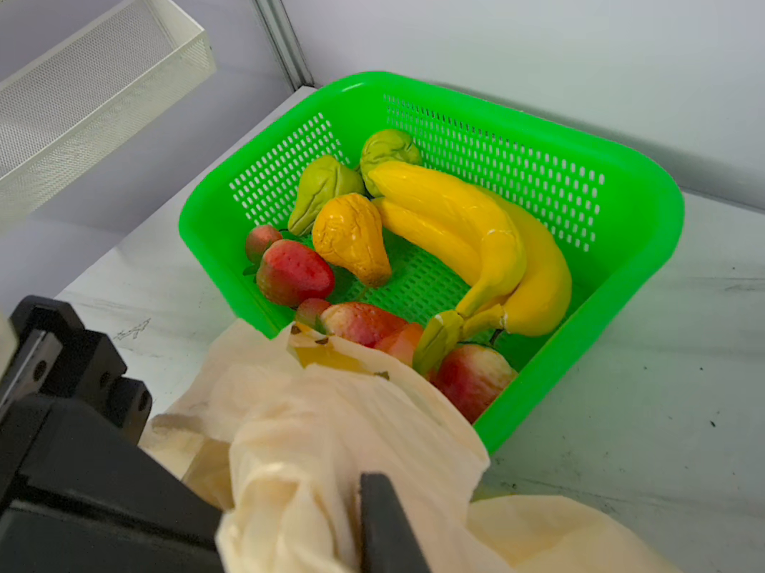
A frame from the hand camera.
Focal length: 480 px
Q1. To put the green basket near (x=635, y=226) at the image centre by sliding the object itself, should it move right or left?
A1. Left.

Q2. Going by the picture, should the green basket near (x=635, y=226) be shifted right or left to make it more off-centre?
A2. Right.

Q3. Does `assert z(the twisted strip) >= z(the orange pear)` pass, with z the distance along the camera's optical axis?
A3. No.

